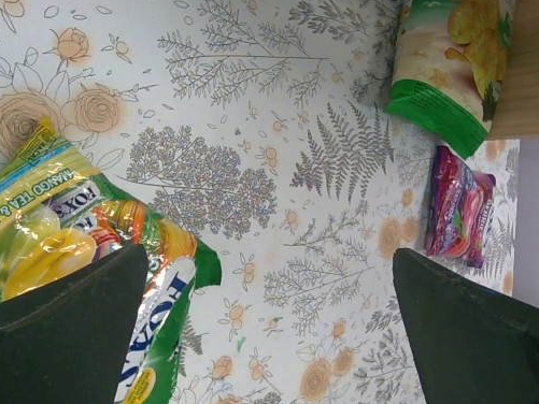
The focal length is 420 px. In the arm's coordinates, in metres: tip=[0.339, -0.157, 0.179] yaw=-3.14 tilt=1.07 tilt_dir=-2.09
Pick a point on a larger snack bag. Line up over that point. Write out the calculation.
Larger snack bag: at (456, 18)
Where the gripper would land: (122, 232)
Gap right in the picture ≈ 0.300 m
Gap up in the picture ≈ 0.194 m
Picture right, in the arm's axes = (cos(yaw), sin(yaw)) = (cos(-3.14), sin(-3.14)) = (-1.000, -0.002)
Picture up, in the arm's axes = (-sin(yaw), cos(yaw)) = (0.002, -1.000)
Move = gap right × picture right + gap up × picture up = 0.300 × (-1.000, -0.002) + 0.194 × (0.002, -1.000) = (-0.300, -0.195) m
Target = tip + move = (0.339, -0.157) + (-0.300, -0.195) = (0.039, -0.352) m
Distance to move = √((-0.300)² + (-0.195)²) = 0.358 m
Lined up already (within 0.02 m)? 0.358 ≥ 0.02, so no
